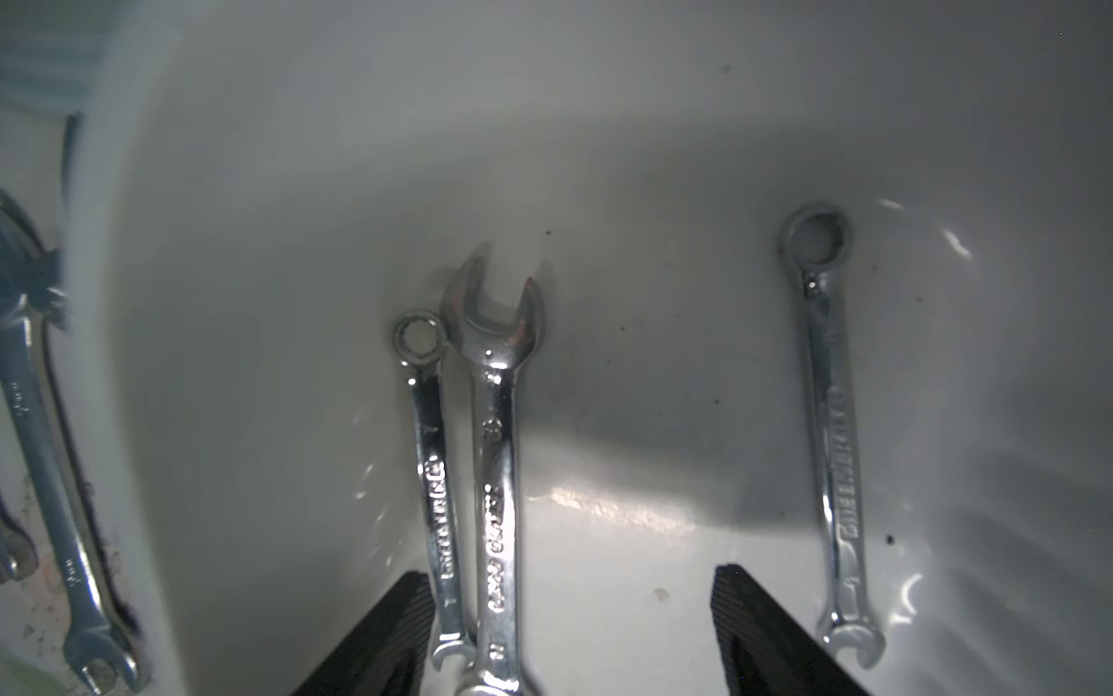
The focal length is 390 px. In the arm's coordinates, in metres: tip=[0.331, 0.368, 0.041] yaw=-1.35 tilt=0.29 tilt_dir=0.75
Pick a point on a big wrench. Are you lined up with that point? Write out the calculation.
Big wrench: at (498, 459)
Going straight down, the gripper lands at: (572, 523)
Gap right in the picture ≈ -0.022 m
Gap up in the picture ≈ 0.018 m
Picture right, in the arm's axes = (cos(yaw), sin(yaw)) = (cos(-1.35), sin(-1.35)) = (0.219, -0.976)
Picture up, in the arm's axes = (-sin(yaw), cos(yaw)) = (0.976, 0.219)
Move = gap right × picture right + gap up × picture up = -0.022 × (0.219, -0.976) + 0.018 × (0.976, 0.219) = (0.013, 0.025) m
Goal = tip + move = (0.331, 0.368) + (0.013, 0.025) = (0.344, 0.393) m
Length of the move = √(0.013² + 0.025²) = 0.028 m
Lined up (within 0.02 m)? 0.028 ≥ 0.02, so no
